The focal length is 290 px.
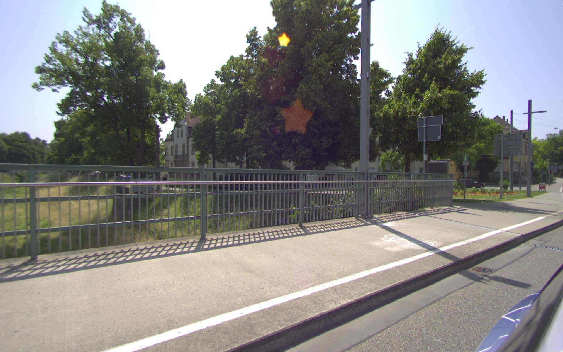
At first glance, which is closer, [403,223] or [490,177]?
[403,223]

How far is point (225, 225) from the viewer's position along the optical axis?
62.0ft

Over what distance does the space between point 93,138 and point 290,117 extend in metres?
54.8

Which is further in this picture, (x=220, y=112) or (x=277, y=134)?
(x=220, y=112)

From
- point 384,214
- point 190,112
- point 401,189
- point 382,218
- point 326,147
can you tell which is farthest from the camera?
point 190,112

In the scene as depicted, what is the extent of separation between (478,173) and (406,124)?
219 feet

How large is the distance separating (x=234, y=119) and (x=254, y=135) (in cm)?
1027

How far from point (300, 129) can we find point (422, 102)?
725 cm

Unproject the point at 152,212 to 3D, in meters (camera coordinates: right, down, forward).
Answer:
(-11.89, 3.68, 27.62)

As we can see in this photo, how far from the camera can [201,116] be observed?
3470cm

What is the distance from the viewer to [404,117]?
16058mm

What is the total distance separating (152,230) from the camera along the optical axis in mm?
23490

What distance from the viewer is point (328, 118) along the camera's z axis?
63.6 feet

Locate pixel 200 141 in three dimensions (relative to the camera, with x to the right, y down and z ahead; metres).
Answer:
(-7.87, -3.08, 29.67)

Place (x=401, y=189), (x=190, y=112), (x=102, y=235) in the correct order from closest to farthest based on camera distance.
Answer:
(x=401, y=189), (x=102, y=235), (x=190, y=112)

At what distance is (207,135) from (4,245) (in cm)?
1928

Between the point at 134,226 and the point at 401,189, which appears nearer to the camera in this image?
the point at 401,189

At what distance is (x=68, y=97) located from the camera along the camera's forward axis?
2880 cm

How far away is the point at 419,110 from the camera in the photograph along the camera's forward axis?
14882mm

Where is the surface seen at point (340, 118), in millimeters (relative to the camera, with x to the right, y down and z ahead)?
(4309, -3545, 19989)

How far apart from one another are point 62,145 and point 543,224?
95.5m

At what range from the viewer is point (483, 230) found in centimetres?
703

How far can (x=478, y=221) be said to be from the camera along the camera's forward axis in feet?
27.1
